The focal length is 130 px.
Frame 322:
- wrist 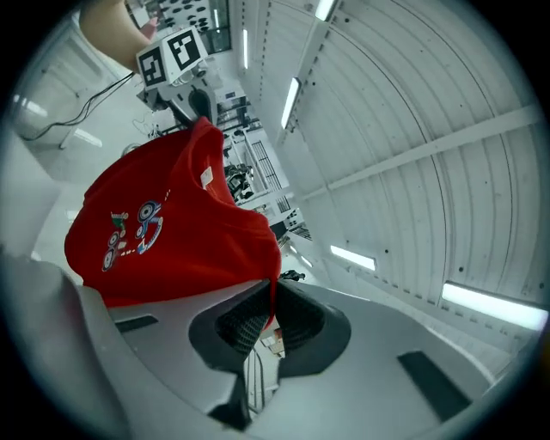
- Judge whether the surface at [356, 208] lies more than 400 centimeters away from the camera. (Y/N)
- N
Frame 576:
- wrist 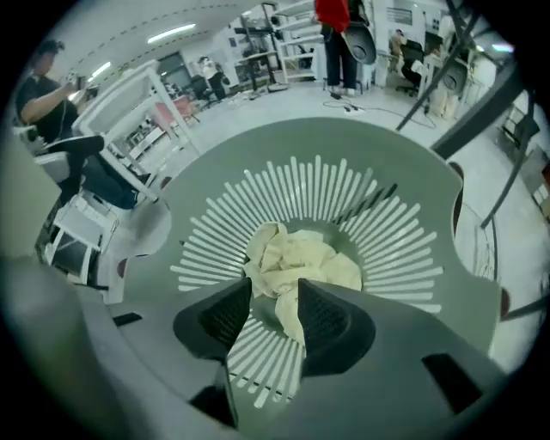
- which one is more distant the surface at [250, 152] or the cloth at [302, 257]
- I'd go with the cloth at [302, 257].
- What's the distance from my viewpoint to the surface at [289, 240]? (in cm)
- About 32 centimeters.
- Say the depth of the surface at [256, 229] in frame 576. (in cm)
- The camera is 31 centimeters from the surface at [256, 229] in frame 576.
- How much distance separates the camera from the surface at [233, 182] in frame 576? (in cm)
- About 22 centimeters.
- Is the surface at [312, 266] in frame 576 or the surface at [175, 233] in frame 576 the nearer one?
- The surface at [175, 233] in frame 576.
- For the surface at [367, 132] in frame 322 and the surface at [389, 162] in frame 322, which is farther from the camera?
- The surface at [367, 132] in frame 322, by depth.
